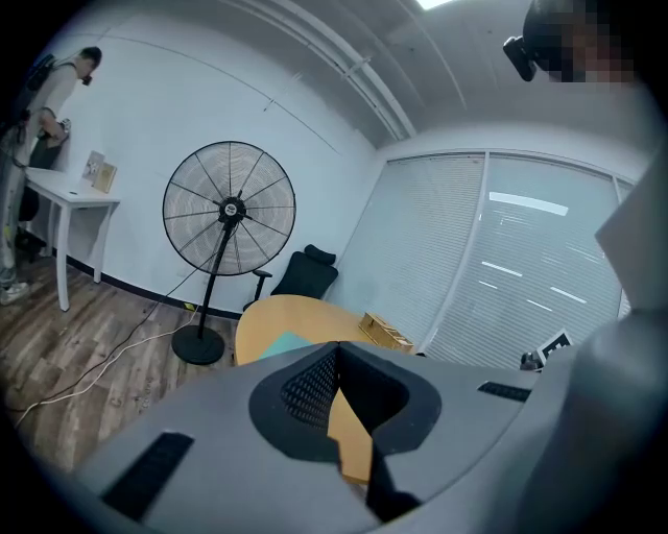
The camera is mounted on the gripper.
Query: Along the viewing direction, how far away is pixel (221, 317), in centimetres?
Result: 134.2
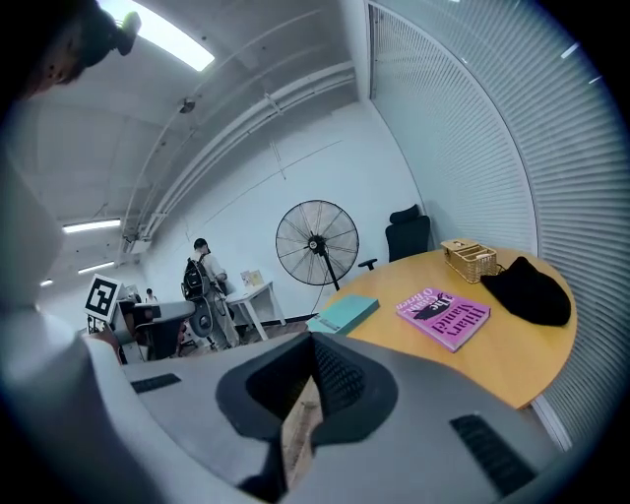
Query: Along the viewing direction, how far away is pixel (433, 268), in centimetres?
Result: 60.1
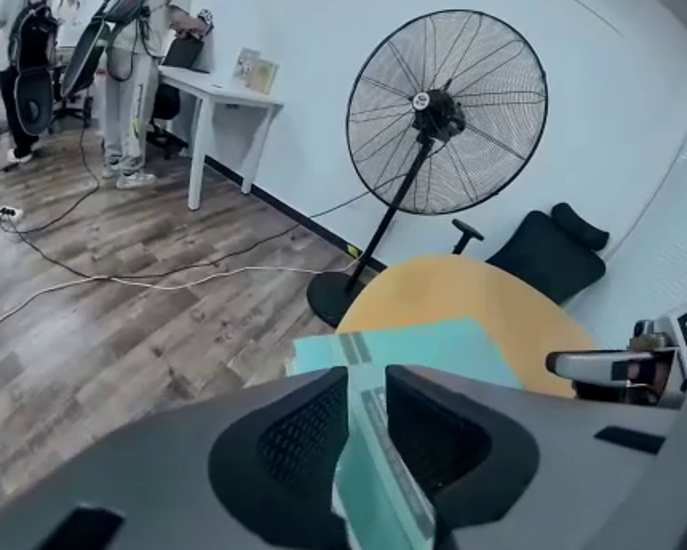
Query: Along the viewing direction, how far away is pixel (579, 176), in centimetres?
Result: 84.6
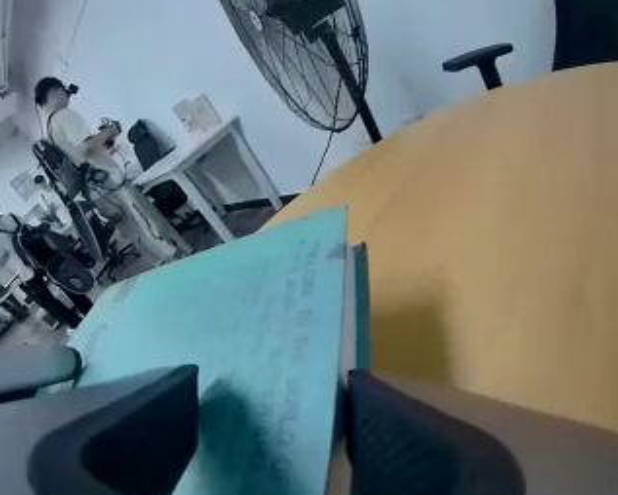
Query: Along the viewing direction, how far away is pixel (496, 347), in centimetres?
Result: 16.3
